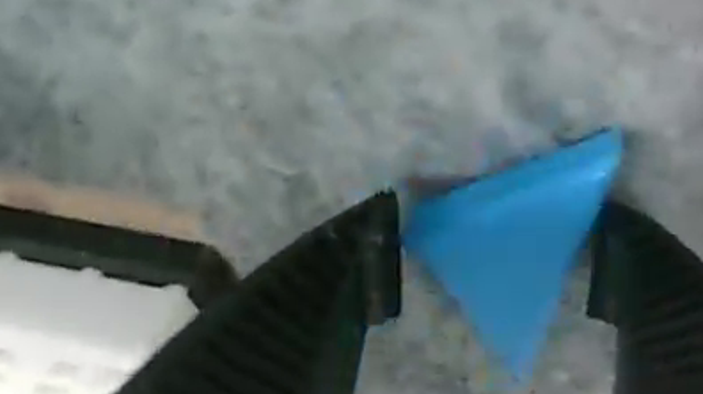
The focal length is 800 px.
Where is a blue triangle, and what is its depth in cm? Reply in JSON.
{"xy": [499, 238], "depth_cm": 11.6}
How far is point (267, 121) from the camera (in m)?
0.118
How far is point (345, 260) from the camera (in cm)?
10.6
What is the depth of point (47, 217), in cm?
13.5
